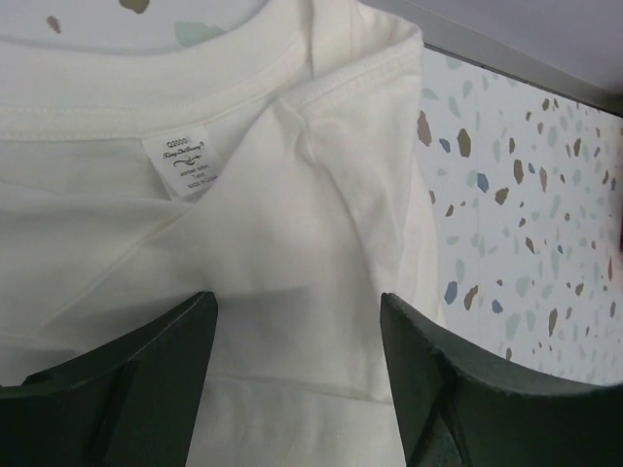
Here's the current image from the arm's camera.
What direction should the gripper shift laterally to get closer to the ribbed collar?
A. left
B. right
A
In camera terms, the target is the neck label seen at x=185, y=161: what left/right, up/down and forward/back move should the ribbed collar seen at x=244, y=59 make to get there?
A. right by 2.1 cm, up by 4.6 cm, back by 1.3 cm
B. right by 2.1 cm, down by 4.6 cm, back by 1.3 cm
C. left by 2.1 cm, up by 4.6 cm, back by 1.3 cm
D. left by 2.1 cm, down by 4.6 cm, back by 1.3 cm
D
